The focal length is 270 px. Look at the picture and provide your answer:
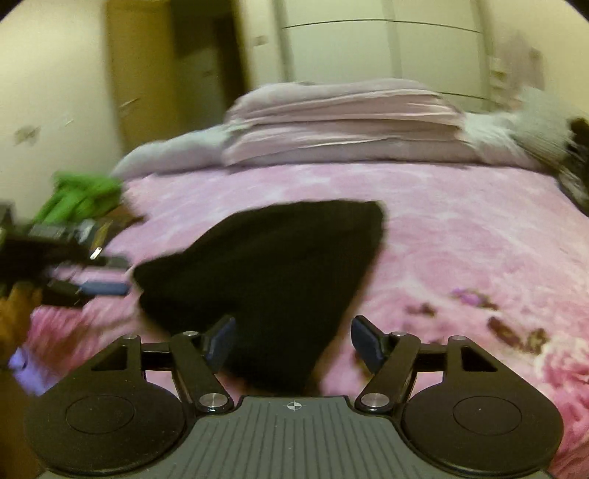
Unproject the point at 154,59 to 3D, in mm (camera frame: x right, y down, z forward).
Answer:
(-1236, -1699, 1715)

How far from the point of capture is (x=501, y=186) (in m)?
0.472

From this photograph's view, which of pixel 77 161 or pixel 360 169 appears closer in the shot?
pixel 360 169

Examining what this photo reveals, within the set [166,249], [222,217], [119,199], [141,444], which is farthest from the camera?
[119,199]

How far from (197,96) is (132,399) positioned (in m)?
3.680

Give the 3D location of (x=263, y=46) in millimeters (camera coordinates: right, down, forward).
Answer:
(-273, -1733, 1807)

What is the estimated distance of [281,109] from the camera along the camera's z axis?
30.51 inches

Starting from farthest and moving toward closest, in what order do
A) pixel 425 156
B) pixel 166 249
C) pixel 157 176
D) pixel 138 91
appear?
pixel 138 91 > pixel 157 176 > pixel 425 156 > pixel 166 249

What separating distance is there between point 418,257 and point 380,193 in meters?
0.234

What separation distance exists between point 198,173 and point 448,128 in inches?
31.75

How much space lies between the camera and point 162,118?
6.555 ft

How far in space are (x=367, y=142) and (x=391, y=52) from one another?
1630 millimetres

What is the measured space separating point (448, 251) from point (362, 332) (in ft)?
0.802

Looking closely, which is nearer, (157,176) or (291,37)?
(157,176)

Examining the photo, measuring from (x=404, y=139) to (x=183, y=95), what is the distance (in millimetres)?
2411

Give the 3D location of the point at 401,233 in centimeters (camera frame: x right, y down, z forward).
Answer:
(14.2, -2.7, 35.1)

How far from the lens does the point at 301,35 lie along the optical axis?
67.25 inches

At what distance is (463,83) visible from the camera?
160.4 centimetres

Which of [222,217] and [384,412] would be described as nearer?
[384,412]

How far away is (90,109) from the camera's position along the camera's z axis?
4.506 feet

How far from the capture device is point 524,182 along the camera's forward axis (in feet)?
1.600

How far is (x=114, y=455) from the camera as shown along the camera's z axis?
0.105 feet

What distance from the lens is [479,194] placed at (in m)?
0.442
